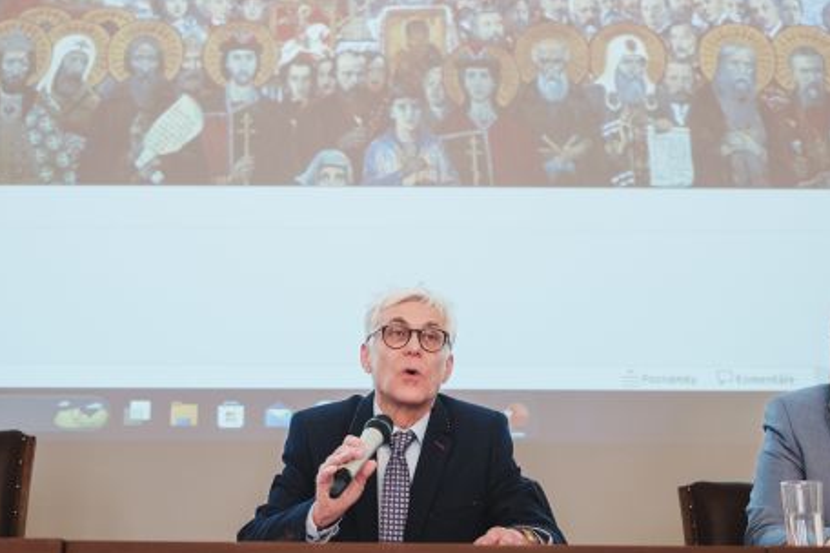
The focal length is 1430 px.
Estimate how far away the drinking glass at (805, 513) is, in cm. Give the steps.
Endpoints: (800, 480), (804, 546)
True size: about 9.7 cm
Size in the image = sqrt((804 - 800)^2 + (546 - 480)^2) = 66 px
Distance from the camera = focal length * true size / size in the image = 1430 * 9.7 / 66 = 210.2 cm
